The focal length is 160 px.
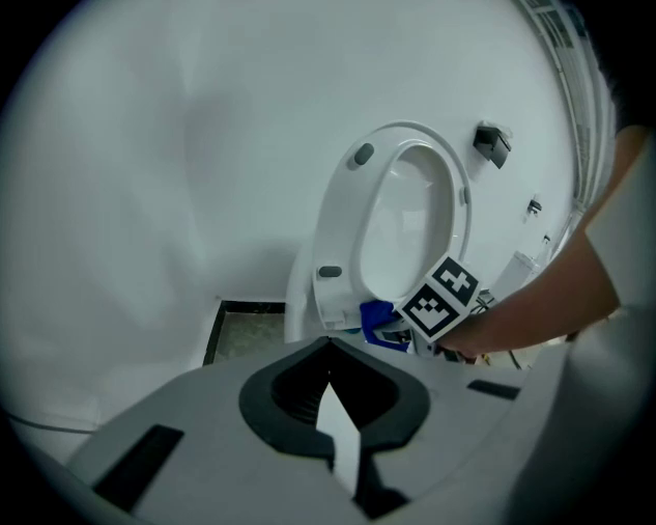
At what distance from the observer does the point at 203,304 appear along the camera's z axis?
1.728 feet

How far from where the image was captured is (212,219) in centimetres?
45.1

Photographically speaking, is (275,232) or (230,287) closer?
(275,232)

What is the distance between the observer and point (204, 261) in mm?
528

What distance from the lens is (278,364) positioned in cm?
6.9

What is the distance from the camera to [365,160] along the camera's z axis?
0.200 m

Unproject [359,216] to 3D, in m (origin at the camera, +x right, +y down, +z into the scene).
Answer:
(0.049, -0.073, 0.237)

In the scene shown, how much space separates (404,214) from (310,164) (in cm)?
32.0

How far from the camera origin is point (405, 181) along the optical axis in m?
0.246

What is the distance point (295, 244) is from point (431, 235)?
1.421ft

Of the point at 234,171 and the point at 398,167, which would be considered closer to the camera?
the point at 398,167

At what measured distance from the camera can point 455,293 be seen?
13.8 centimetres

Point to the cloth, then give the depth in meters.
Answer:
[377, 318], 0.283 meters

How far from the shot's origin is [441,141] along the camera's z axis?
0.681 ft

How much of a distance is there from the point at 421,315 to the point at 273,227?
0.495 metres

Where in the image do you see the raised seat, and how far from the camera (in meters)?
(405, 240), 0.297 meters

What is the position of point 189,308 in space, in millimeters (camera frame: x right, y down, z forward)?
(-481, 161, 426)

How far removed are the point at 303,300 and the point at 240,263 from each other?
42.2 cm

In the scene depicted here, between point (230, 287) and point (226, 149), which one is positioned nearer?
point (226, 149)
